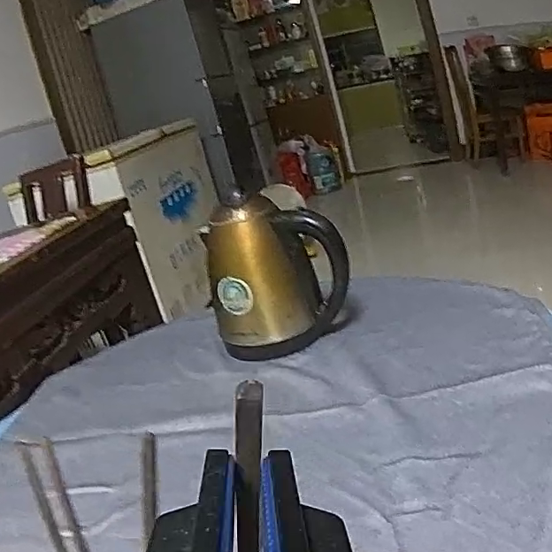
Q: Which side is the brass-coloured kettle on compared to the cloth seen at <450, 424> in the image, right or left?
A: Left.
Q: Is the measured width of the brass-coloured kettle below 50 cm? Write 1 for yes and 0 for no.
A: 1
Q: quick one: in the image, would the brass-coloured kettle go down or up to get to the cloth seen at <450, 424>?
A: Down.
